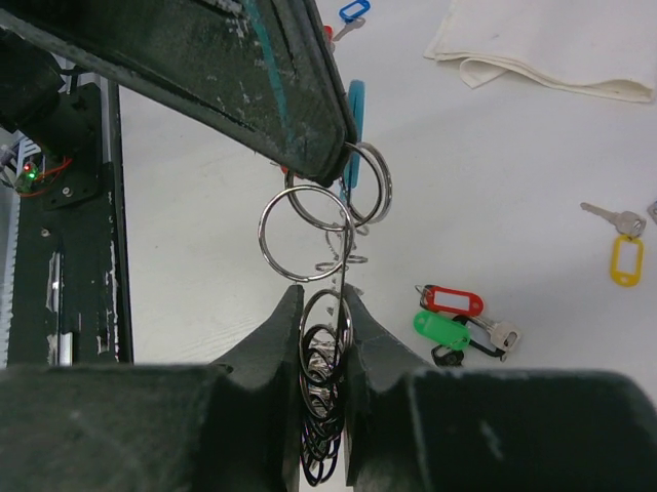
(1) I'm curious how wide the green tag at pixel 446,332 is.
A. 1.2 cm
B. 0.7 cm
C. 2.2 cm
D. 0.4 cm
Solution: C
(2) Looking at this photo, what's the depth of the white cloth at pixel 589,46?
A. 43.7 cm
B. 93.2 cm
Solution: A
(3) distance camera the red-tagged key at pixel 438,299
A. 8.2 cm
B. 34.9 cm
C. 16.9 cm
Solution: B
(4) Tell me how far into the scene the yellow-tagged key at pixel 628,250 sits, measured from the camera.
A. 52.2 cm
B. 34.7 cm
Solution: B
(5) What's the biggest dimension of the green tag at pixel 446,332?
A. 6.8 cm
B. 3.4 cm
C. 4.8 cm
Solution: C
